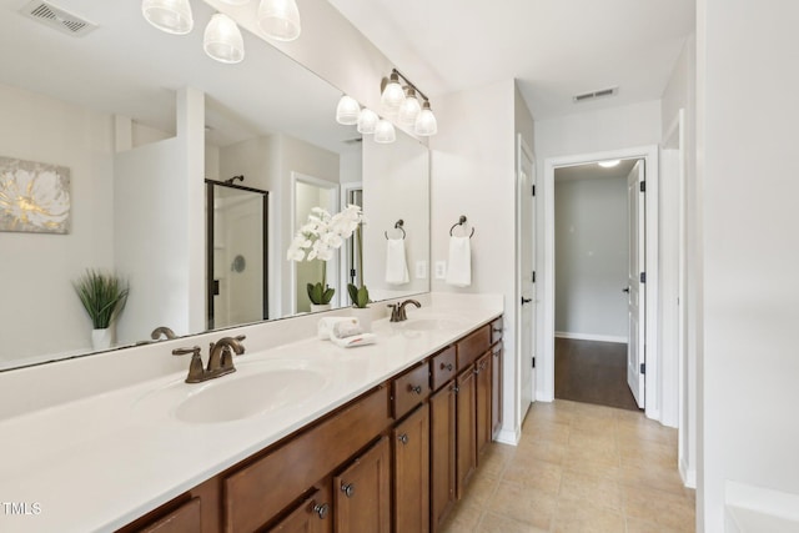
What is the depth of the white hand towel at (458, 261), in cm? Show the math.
Edge pixels: (460, 236), (458, 286)
Physical span ≈ 34.1 cm
Span in pixels = √((460 − 458)² + (286 − 236)²) = 50 px
Focal length ≈ 370 px
Distance = focal length × physical span ÷ span in pixels = 370 × 34.1 ÷ 50 = 252.3 cm
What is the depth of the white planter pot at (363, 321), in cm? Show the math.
Edge pixels: (365, 307), (365, 332)
Physical span ≈ 12.4 cm
Span in pixels = 332 − 307 = 25 px
Distance = focal length × physical span ÷ span in pixels = 370 × 12.4 ÷ 25 = 183.5 cm
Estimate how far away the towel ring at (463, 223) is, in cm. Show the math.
Edge pixels: (449, 230), (475, 230)
Physical span ≈ 18.0 cm
Span in pixels = 475 − 449 = 26 px
Distance = focal length × physical span ÷ span in pixels = 370 × 18.0 ÷ 26 = 256.2 cm
